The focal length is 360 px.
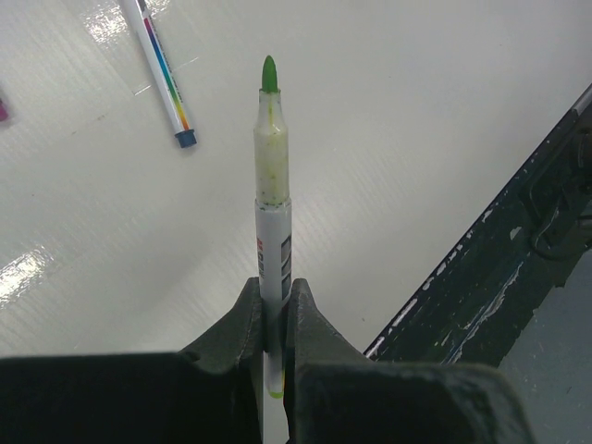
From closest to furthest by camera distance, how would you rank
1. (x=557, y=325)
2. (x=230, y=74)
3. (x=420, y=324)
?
(x=230, y=74) → (x=420, y=324) → (x=557, y=325)

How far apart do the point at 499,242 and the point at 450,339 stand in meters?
0.097

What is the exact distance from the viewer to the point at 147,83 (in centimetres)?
18.5

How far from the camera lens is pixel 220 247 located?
8.04 inches

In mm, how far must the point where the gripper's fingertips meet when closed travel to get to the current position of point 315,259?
87

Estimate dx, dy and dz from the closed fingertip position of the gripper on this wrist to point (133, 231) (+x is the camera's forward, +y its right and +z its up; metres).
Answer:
(0.035, -0.077, 0.022)

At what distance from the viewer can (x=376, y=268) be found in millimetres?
256

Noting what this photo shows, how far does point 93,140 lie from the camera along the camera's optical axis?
174mm

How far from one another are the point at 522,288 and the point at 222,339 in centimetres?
32.7

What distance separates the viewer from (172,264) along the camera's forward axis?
19.2cm

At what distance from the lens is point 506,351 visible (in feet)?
1.034

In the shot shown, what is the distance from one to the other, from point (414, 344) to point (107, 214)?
0.746 feet

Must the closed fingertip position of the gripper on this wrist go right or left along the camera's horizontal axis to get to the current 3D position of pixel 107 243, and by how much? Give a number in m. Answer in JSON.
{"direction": "left", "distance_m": 0.088}

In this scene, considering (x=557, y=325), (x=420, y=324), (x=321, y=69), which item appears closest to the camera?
(x=321, y=69)

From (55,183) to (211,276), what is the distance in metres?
0.088

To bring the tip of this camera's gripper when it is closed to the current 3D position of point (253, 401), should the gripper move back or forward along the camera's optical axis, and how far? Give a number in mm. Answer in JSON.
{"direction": "back", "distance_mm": 78}

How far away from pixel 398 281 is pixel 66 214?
21.2 centimetres

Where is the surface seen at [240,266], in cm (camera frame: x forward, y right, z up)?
(21.0, -3.5, -2.4)

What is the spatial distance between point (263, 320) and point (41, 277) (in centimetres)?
12.5

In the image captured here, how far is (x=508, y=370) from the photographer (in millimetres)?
318

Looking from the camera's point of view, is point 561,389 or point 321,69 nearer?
point 321,69

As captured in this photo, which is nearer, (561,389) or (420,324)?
(420,324)

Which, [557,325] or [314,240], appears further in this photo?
[557,325]

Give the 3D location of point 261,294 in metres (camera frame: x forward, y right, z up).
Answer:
(0.116, -0.013, -0.022)

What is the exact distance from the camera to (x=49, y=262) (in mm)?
167

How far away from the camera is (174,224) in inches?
7.58

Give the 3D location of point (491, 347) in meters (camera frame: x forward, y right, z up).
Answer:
(0.306, 0.164, -0.105)
